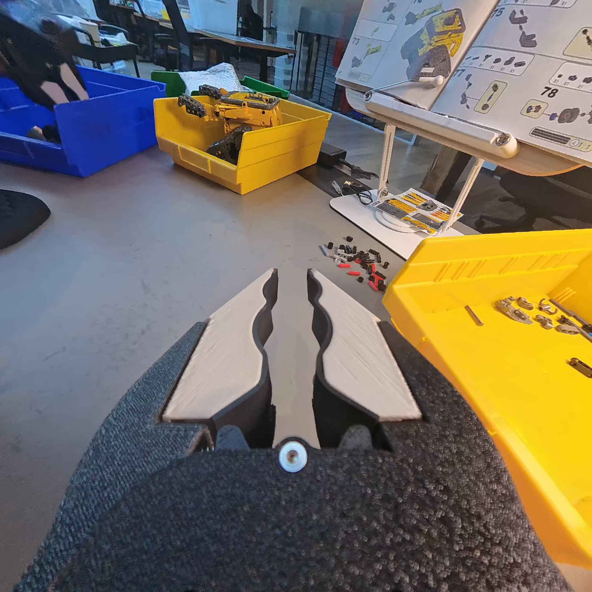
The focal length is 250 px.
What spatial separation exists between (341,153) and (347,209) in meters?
0.248

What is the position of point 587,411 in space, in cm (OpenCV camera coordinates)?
(27.7, 11.0, 23.6)

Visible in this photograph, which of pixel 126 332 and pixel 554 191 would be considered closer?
pixel 126 332

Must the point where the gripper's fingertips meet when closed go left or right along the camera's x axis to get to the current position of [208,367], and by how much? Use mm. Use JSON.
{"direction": "left", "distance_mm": 27}

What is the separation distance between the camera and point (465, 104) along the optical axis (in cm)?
28.4

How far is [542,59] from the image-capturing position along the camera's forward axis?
0.244m

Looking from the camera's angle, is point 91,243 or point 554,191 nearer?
point 91,243

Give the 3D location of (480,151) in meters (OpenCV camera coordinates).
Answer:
(0.216, -0.168, 0.290)

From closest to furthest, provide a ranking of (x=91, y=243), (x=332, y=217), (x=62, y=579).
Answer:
1. (x=62, y=579)
2. (x=91, y=243)
3. (x=332, y=217)

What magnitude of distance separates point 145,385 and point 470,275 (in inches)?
12.31

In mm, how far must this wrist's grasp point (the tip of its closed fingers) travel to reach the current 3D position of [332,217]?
316

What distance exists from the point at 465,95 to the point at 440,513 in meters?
0.397

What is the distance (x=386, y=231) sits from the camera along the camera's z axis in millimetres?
420

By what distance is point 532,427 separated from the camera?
21.9 cm

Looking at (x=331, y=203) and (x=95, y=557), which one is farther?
(x=331, y=203)

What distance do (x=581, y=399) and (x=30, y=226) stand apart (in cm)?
64.5

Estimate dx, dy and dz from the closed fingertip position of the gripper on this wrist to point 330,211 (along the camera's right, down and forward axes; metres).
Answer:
(0.063, -0.139, 0.299)

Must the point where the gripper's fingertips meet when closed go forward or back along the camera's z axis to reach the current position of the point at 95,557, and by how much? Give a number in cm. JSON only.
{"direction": "back", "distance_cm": 11.4}

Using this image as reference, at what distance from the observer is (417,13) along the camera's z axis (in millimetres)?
310

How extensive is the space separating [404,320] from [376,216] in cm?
27.6

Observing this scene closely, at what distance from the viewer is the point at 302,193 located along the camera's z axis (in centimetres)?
49.0

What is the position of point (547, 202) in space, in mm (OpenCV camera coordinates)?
(1461, -546, 1444)

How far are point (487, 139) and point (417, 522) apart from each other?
0.354 meters

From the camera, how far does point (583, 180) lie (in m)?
1.532

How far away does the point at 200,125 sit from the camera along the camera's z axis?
522mm

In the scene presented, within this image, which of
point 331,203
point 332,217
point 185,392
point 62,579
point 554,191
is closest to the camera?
point 62,579

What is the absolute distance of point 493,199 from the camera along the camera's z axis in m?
2.492
